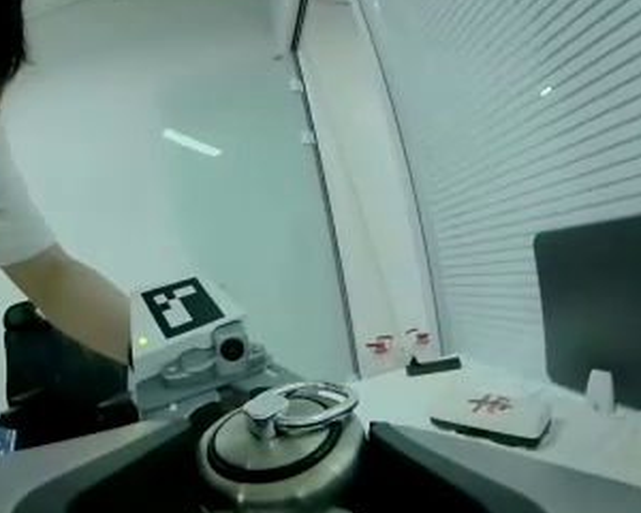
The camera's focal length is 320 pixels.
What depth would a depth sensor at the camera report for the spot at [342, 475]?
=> about 8.6 centimeters
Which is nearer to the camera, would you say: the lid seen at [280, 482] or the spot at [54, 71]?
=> the lid seen at [280, 482]
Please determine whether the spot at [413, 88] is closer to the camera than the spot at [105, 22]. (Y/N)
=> Y
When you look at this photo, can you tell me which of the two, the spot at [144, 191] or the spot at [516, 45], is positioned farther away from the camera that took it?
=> the spot at [144, 191]
